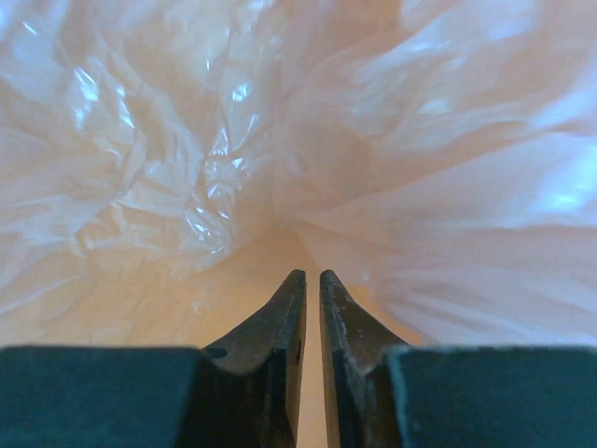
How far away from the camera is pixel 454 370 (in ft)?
0.108

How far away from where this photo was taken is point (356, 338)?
0.083 meters

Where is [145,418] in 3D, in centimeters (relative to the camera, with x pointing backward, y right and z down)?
(-3.3, -1.2, 1.6)

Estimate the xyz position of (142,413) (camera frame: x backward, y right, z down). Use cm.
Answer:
(-3.3, -1.3, 1.5)

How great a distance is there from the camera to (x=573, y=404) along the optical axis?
2.9 cm

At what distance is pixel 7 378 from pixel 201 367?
0.050ft

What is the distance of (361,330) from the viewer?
87mm

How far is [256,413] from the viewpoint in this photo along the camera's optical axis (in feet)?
0.204

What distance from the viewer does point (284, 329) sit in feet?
0.301

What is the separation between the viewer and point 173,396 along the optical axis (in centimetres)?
3.6

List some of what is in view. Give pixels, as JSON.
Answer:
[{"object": "pink bag", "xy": [148, 141]}]

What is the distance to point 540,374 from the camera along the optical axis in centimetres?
3.1
